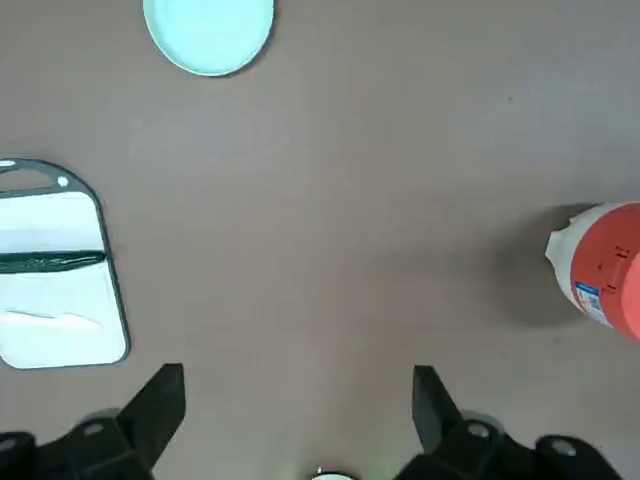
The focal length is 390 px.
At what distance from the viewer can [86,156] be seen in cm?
61.9

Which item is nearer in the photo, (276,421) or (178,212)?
(178,212)

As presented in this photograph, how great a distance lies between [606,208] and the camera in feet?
1.71

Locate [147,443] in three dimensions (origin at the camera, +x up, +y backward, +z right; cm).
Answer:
(-5.8, -11.3, -5.1)

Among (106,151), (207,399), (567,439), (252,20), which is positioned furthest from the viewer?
(207,399)

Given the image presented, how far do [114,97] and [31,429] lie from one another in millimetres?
643

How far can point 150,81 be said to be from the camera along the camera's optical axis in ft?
1.93

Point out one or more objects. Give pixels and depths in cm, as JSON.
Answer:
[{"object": "cooker", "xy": [606, 279], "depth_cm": 45.9}]

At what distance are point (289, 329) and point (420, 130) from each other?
0.39 metres

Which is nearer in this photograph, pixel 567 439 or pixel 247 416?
pixel 567 439

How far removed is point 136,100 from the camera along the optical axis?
1.954 ft

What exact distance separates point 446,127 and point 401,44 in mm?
136

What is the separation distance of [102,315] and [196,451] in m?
0.31

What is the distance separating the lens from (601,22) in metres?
0.54

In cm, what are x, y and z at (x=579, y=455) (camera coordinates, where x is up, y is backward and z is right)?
(-4.7, -8.6, 5.8)

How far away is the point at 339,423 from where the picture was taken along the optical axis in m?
0.70

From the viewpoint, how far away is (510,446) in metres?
0.10

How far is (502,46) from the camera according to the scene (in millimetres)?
551
